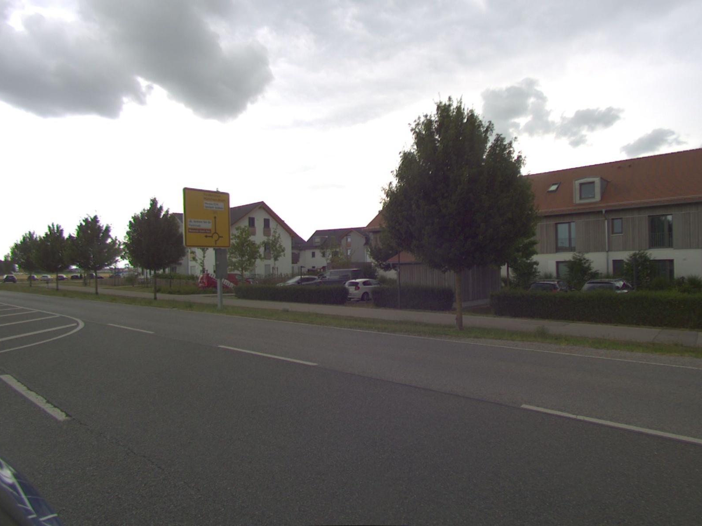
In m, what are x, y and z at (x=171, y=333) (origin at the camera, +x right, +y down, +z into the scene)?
(-4.44, 1.70, 10.95)

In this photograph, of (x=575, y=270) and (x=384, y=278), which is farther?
(x=384, y=278)

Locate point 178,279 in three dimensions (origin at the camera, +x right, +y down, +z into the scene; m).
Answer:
(-19.55, 1.86, 50.23)

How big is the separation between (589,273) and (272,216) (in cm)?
3763

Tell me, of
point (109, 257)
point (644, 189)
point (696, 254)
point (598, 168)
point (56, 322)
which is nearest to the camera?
point (56, 322)

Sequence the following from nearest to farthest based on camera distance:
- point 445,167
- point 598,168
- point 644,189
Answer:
1. point 445,167
2. point 644,189
3. point 598,168

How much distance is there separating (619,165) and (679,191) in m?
6.69

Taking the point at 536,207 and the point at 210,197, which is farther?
the point at 210,197

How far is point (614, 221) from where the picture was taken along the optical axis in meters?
30.3

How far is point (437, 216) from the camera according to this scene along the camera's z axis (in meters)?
12.7

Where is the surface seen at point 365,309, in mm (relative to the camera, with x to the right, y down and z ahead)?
(780, 2429, 23390)

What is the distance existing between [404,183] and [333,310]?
11.3 metres

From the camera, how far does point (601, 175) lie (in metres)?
33.8

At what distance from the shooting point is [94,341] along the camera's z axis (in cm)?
957

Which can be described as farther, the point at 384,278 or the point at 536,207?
the point at 384,278

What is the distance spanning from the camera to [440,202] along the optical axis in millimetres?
12657

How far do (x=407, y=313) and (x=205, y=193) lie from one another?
37.8 feet

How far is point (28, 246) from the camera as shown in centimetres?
5462

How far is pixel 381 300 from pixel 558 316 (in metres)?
9.12

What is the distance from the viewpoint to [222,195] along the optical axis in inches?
890

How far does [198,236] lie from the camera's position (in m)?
21.6

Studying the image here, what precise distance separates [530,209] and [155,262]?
2497 centimetres

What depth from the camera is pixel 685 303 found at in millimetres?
14737
